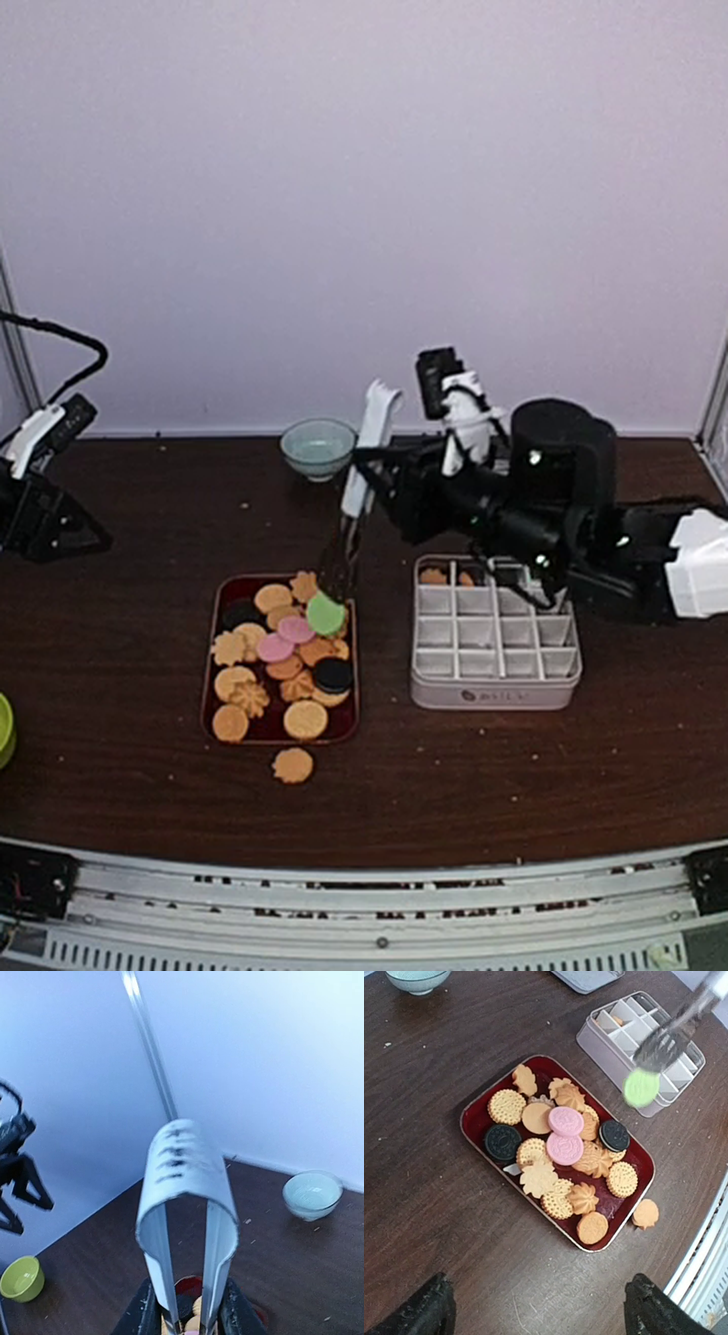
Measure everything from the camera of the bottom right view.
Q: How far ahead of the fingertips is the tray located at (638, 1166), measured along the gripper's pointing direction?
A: Still 10.6 inches.
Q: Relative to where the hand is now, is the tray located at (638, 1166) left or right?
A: Should be right.
